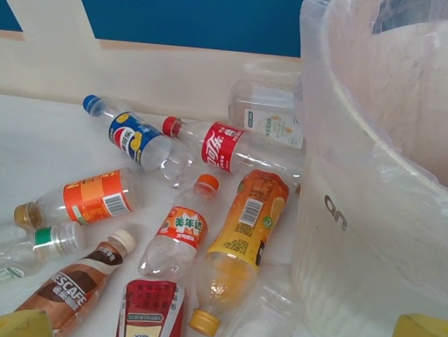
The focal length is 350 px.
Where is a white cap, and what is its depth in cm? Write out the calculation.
Location: (121, 236)
Edge pixels: (116, 230), (134, 247)
Size in the image = √((134 − 116)² + (247 − 230)²) = 25 px
Actual size ≈ 3.1 cm
Depth = focal length × actual size / size in the image = 350 × 3.1 / 25 = 43.4 cm
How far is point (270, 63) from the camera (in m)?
0.467
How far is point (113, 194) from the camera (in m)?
0.431
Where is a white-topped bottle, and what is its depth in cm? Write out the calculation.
Location: (0, 254)
Edge pixels: (4, 227), (17, 278)
Size in the image = √((17 − 4)² + (278 − 227)²) = 53 px
Actual size ≈ 6.7 cm
Depth = focal length × actual size / size in the image = 350 × 6.7 / 53 = 44.2 cm
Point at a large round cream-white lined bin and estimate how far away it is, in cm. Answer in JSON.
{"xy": [398, 236], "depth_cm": 14.6}
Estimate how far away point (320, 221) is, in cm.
22.3
